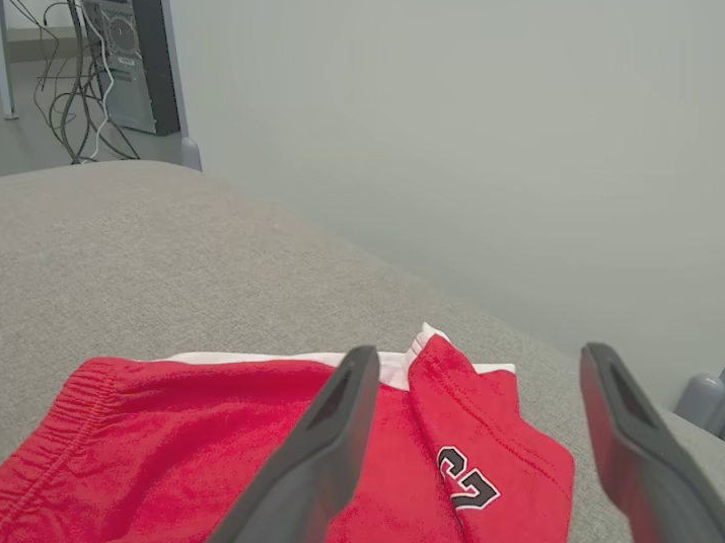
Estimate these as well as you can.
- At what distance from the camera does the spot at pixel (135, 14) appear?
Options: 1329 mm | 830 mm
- 1329 mm
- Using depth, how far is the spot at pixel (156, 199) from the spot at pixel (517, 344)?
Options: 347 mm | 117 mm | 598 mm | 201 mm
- 347 mm
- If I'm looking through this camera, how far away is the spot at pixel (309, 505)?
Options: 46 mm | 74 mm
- 74 mm
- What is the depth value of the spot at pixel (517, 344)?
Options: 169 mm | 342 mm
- 342 mm
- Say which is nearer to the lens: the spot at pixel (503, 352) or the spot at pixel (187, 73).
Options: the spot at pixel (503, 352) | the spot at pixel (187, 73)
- the spot at pixel (503, 352)
